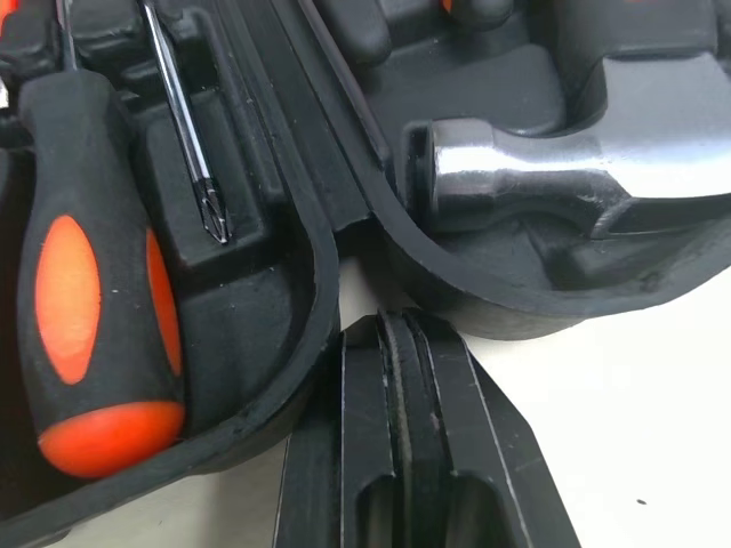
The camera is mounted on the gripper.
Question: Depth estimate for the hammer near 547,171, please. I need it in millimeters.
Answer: 82 mm

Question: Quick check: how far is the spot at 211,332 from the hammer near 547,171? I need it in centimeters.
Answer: 7.6 cm

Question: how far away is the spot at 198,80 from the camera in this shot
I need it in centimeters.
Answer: 11.6 cm

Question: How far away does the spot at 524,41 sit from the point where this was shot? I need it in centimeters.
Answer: 11.4 cm

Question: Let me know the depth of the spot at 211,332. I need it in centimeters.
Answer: 9.8 cm

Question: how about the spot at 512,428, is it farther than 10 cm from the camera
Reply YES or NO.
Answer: NO

